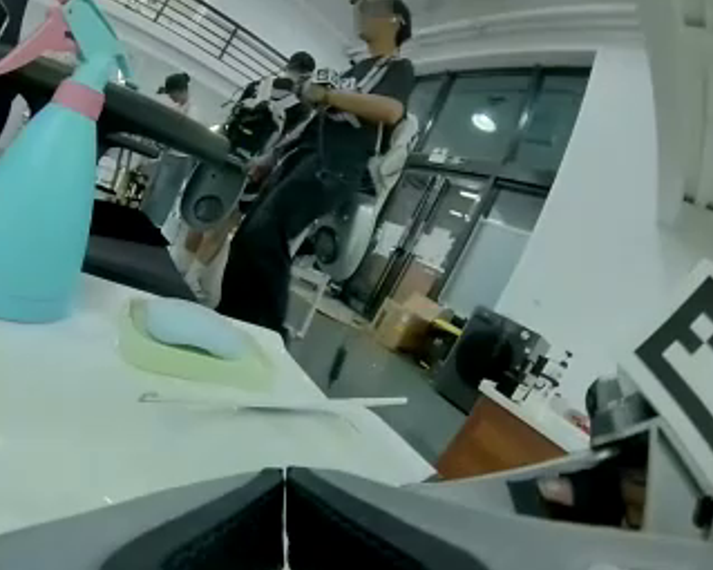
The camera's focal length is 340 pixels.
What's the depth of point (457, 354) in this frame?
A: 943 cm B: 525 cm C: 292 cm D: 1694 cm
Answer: C
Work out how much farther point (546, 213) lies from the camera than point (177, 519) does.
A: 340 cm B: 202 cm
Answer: A
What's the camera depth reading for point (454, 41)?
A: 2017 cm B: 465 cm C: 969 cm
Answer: B
